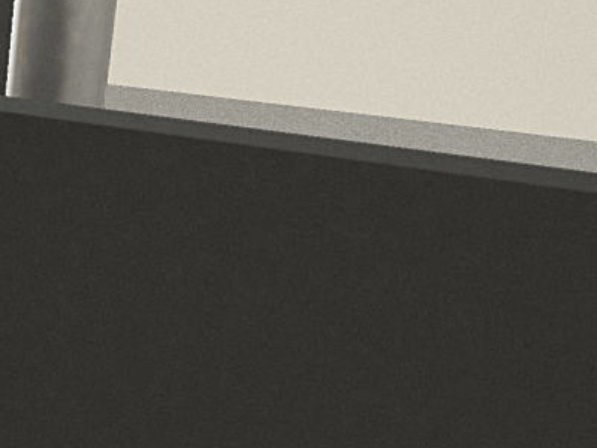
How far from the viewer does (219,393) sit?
14.34 inches

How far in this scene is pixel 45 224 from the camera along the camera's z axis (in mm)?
378

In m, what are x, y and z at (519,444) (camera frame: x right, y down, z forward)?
(0.060, 0.059, 0.324)

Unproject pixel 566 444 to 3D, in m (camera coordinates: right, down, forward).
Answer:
(0.071, 0.058, 0.318)

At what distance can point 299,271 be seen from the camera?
34.0 cm

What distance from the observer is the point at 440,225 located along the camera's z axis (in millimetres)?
317

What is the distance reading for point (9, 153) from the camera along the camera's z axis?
0.377m

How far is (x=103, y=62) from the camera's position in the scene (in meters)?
0.649

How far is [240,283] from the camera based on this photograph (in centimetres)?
35.0

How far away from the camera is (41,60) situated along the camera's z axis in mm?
630

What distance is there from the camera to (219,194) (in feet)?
1.133

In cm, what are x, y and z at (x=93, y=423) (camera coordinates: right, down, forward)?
(-6.8, 6.6, 39.1)
